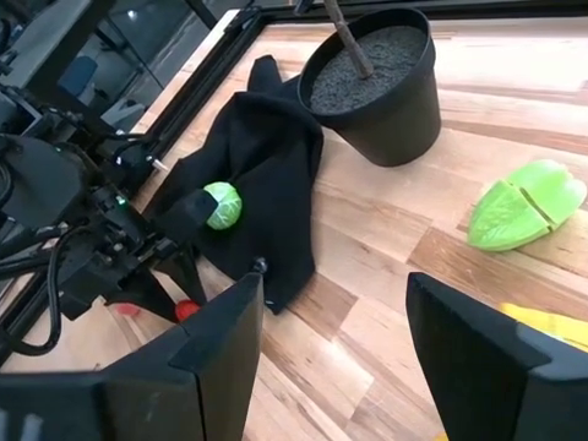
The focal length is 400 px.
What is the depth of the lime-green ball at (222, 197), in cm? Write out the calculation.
Real span ≈ 5.4 cm
Endpoints: (221, 181), (226, 228)
Apparent span = sqrt((226 - 221)^2 + (228 - 181)^2) = 47 px
Distance = focal length * real span / apparent span = 400 * 5.4 / 47 = 46.0 cm
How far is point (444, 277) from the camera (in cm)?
30.5
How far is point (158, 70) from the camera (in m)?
3.460
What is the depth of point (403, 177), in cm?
37.3
